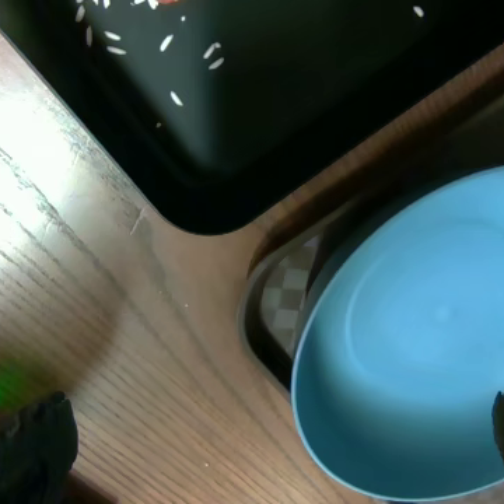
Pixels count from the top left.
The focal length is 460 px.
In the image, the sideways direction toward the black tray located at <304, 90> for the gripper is right.
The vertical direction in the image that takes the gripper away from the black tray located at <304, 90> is down.
